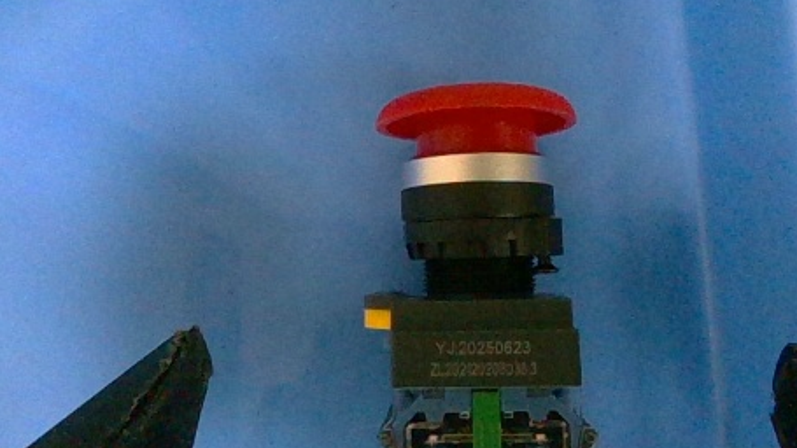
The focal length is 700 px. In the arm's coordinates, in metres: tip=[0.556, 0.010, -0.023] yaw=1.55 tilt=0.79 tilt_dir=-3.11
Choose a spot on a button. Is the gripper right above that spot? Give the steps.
Button: pixel (473, 340)
Spot straight below the gripper: (472, 343)
Offset right in the image ~ 0.000 m
Offset up in the image ~ 0.001 m
Image right, in the arm's axes = (cos(yaw), sin(yaw)) = (cos(1.55), sin(1.55)) = (0.021, 1.000)
Image up, in the arm's axes = (-sin(yaw), cos(yaw)) = (-1.000, 0.021)
Move = offset right * image right + offset up * image up = 0.000 * (0.021, 1.000) + 0.001 * (-1.000, 0.021) = (-0.001, 0.000) m
Goal = tip + move = (0.556, 0.010) + (-0.001, 0.000) = (0.555, 0.010) m
Length of the move = sqrt((-0.001)**2 + 0.000**2) = 0.001 m
Lined up (within 0.02 m)? 0.001 < 0.02, so yes
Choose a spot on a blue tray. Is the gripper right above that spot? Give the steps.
Blue tray: pixel (209, 200)
Spot straight below the gripper: (472, 343)
Offset right in the image ~ -0.057 m
Offset up in the image ~ 0.032 m
Image right, in the arm's axes = (cos(yaw), sin(yaw)) = (cos(1.55), sin(1.55)) = (0.021, 1.000)
Image up, in the arm's axes = (-sin(yaw), cos(yaw)) = (-1.000, 0.021)
Move = offset right * image right + offset up * image up = -0.057 * (0.021, 1.000) + 0.032 * (-1.000, 0.021) = (-0.033, -0.056) m
Goal = tip + move = (0.556, 0.010) + (-0.033, -0.056) = (0.523, -0.046) m
Length of the move = sqrt((-0.033)**2 + (-0.056)**2) = 0.065 m
Lined up (within 0.02 m)? 0.065 >= 0.02, so no
